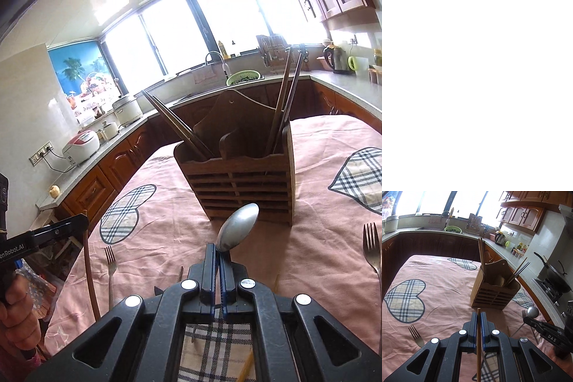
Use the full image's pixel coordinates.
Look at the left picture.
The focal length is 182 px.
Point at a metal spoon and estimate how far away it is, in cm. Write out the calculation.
Pixel: (238, 227)
Edges: (217, 249), (257, 204)
Size in pixels = √((257 - 217)² + (249 - 204)²) = 60 px
Actual size ≈ 3.5 cm
Distance = focal length · actual size / size in pixels = 182 · 3.5 / 60 = 10.6 cm
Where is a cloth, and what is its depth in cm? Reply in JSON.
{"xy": [140, 267], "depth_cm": 28.0}
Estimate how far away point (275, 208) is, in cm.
23.5
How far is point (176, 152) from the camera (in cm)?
23.4
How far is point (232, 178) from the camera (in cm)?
22.5
